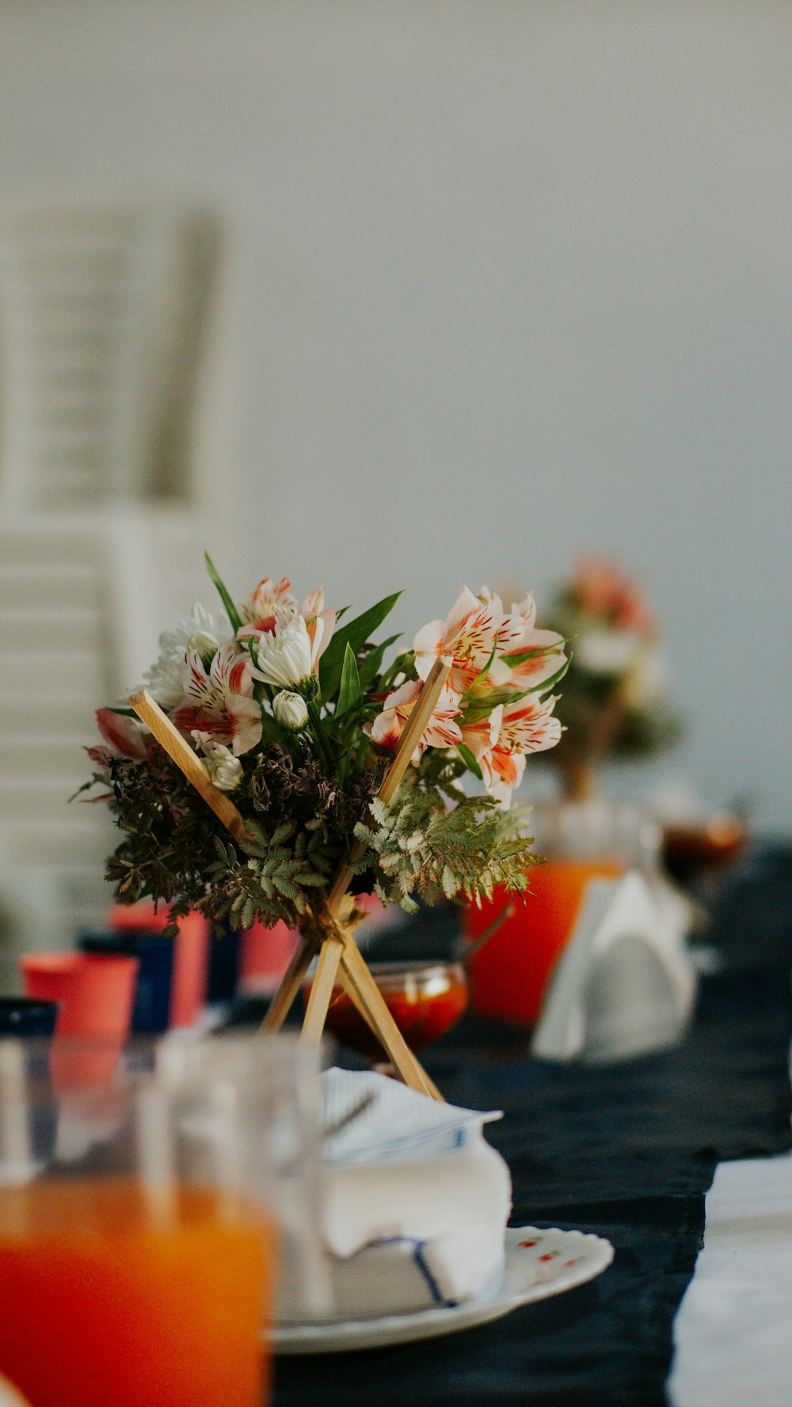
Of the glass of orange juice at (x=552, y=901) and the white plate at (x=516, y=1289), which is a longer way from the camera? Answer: The glass of orange juice
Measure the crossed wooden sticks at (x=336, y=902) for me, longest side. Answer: 9.2 inches
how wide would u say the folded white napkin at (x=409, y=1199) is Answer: 4.0 inches
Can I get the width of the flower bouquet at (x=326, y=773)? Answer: 8.5 inches
